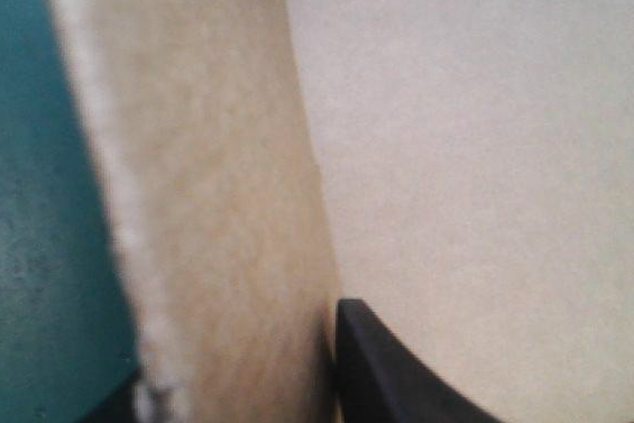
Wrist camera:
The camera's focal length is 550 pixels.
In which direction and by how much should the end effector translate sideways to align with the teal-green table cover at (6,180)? For the teal-green table cover at (6,180): 2.9 inches to the left.
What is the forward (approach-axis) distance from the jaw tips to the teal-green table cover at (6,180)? 1.7 inches in the pointing direction.
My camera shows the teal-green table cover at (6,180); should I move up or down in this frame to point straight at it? Nudge it up.
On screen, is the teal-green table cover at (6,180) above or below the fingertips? In the shot, the teal-green table cover at (6,180) is above the fingertips.
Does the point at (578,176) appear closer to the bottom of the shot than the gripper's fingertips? No.
